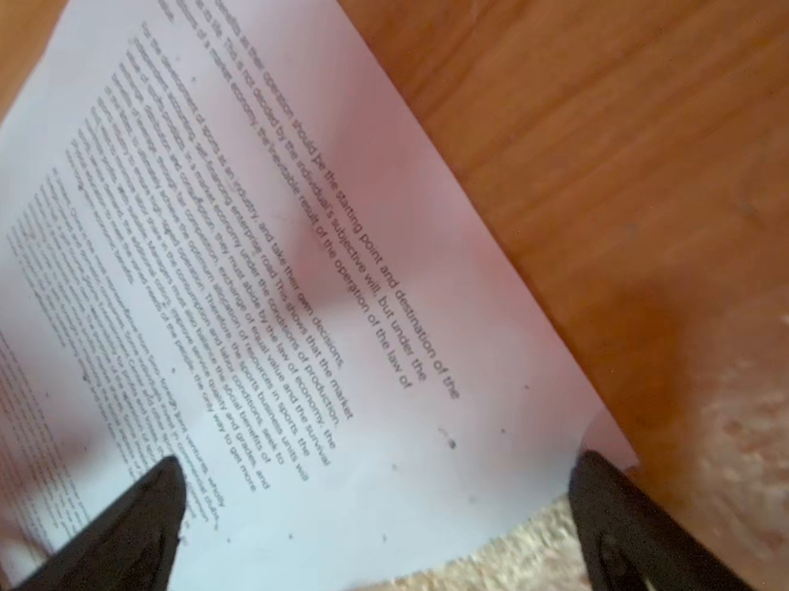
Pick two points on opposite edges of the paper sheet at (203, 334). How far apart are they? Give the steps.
True span: about 21.5 cm
Edges: (32, 74), (367, 583)
Apparent span = sqrt((367 - 32)^2 + (583 - 74)^2) = 609 px
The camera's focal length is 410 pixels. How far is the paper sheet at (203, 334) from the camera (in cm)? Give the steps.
Distance = focal length * true span / apparent span = 410 * 21.5 / 609 = 14.5 cm
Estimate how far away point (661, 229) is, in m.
0.086
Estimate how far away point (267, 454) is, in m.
0.134
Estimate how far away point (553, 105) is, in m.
0.092
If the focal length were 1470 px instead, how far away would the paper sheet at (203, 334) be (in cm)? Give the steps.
Distance = focal length * true span / apparent span = 1470 * 21.5 / 609 = 51.9 cm
